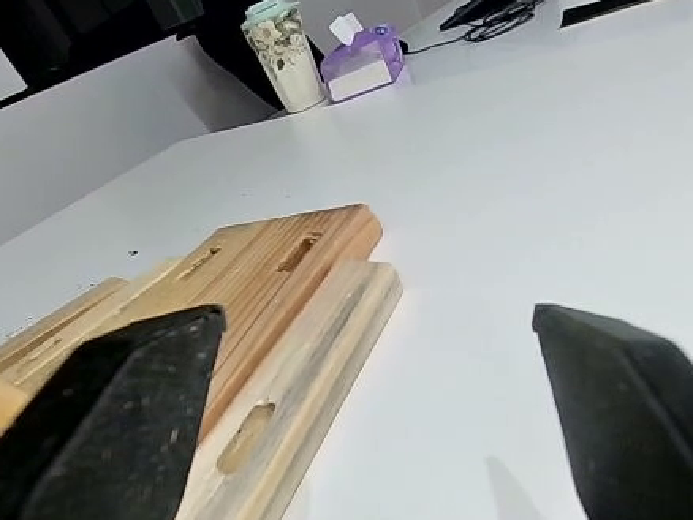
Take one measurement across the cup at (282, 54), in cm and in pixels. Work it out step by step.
True size ≈ 7.2 cm
Endpoints: (262, 61), (309, 47)
Size in pixels = sqrt((309 - 262)^2 + (61 - 47)^2) = 49 px
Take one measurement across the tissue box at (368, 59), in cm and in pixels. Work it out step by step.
True size ≈ 11.5 cm
Endpoints: (322, 77), (399, 48)
Size in pixels = sqrt((399 - 322)^2 + (77 - 48)^2) = 82 px
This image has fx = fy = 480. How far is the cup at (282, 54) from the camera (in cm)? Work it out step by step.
Depth = focal length * true size / size in pixels = 480 * 7.2 / 49 = 70.5 cm
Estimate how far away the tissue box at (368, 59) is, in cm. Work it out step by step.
Depth = focal length * true size / size in pixels = 480 * 11.5 / 82 = 67.3 cm
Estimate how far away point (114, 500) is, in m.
0.065
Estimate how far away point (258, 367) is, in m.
0.204
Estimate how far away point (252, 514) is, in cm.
15.0
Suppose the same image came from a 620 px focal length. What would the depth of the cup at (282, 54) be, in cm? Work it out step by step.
Depth = focal length * true size / size in pixels = 620 * 7.2 / 49 = 91.1 cm
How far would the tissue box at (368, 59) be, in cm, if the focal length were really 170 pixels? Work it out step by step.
Depth = focal length * true size / size in pixels = 170 * 11.5 / 82 = 23.8 cm
